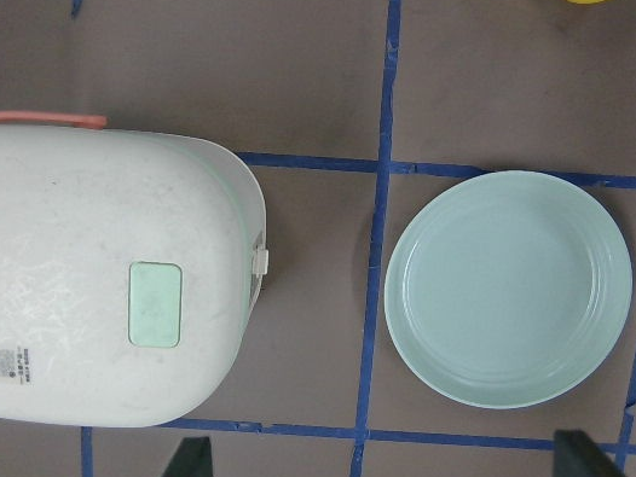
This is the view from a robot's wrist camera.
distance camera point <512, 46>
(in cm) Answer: about 43 cm
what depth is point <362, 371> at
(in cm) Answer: about 49 cm
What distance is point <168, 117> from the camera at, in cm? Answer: about 45 cm
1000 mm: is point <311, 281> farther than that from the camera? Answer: no
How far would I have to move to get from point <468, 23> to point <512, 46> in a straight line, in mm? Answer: about 39 mm
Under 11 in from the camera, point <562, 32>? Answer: no
